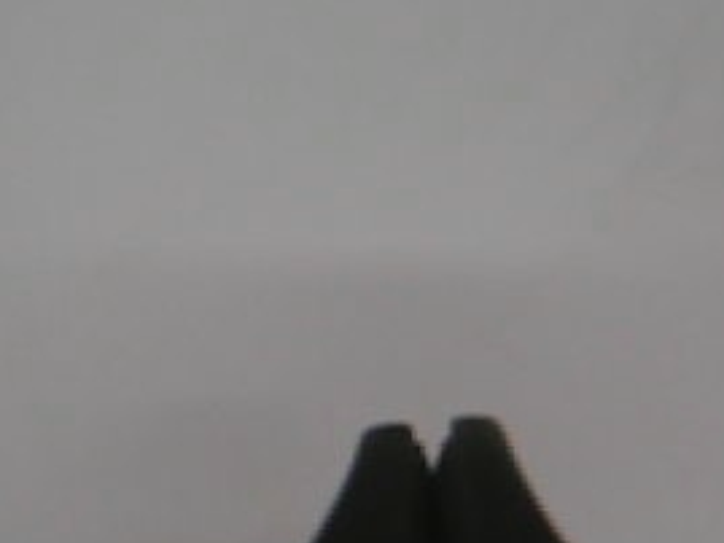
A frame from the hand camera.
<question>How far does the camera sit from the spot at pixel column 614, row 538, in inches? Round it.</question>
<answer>Roughly 7 in</answer>
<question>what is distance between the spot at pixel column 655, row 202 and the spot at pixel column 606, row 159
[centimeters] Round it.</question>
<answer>Roughly 1 cm</answer>
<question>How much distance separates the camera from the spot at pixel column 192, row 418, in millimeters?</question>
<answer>Roughly 187 mm</answer>
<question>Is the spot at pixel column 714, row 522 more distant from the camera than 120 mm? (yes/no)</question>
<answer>Yes</answer>
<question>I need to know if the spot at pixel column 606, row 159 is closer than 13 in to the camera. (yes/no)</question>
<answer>Yes</answer>
